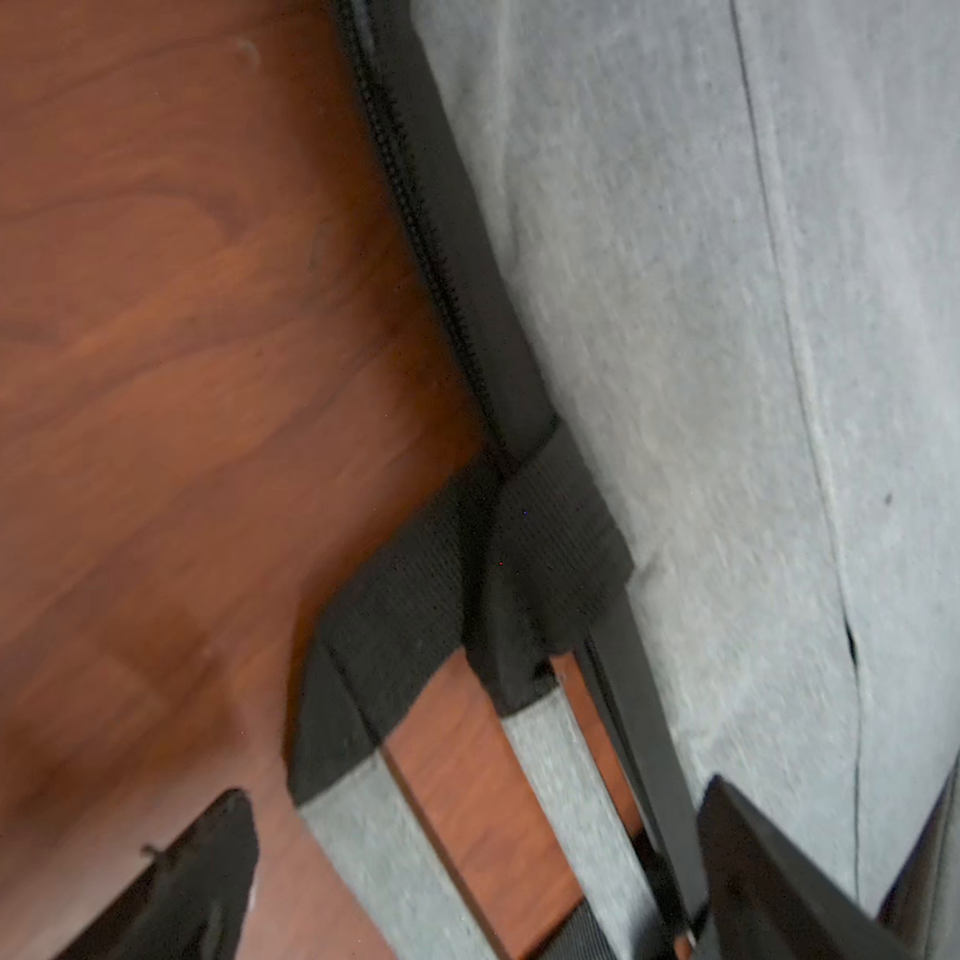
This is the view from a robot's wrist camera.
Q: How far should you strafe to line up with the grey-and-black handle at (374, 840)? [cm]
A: left: 2.6 cm
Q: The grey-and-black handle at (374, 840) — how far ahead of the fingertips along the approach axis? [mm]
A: 16 mm
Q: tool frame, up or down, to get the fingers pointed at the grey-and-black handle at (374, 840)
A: down
